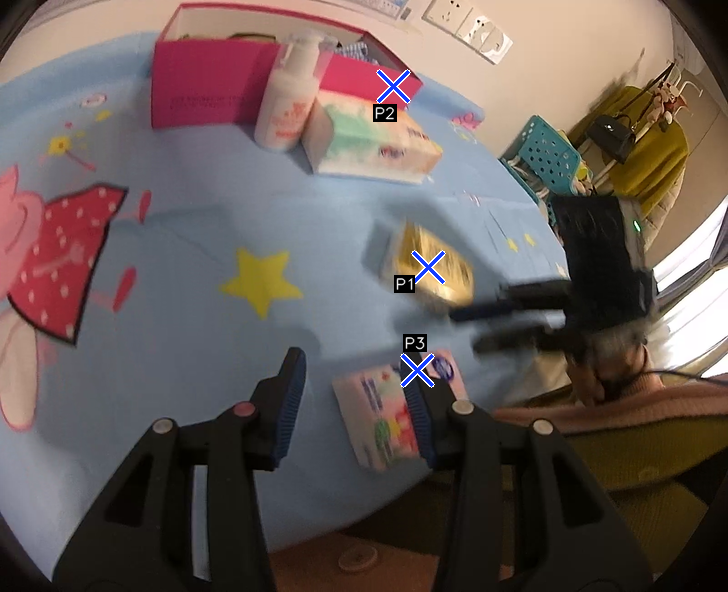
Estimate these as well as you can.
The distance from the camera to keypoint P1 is 18cm.
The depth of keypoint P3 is 10cm.
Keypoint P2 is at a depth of 25cm.
